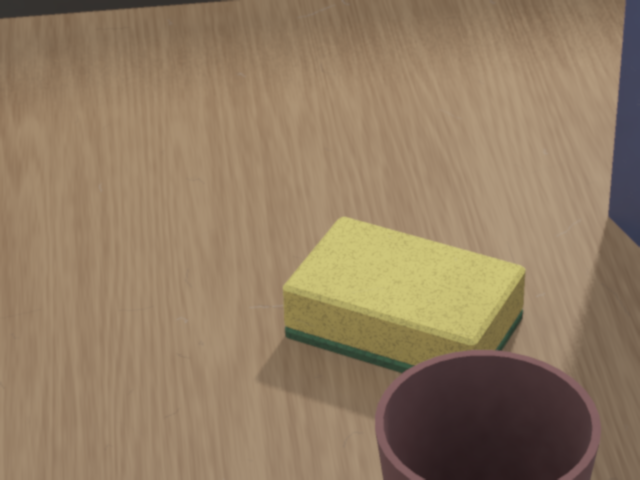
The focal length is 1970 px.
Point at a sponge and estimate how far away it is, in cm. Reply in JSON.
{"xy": [400, 297], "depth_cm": 87.0}
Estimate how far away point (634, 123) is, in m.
0.918
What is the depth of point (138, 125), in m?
1.041
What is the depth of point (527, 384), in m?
0.724
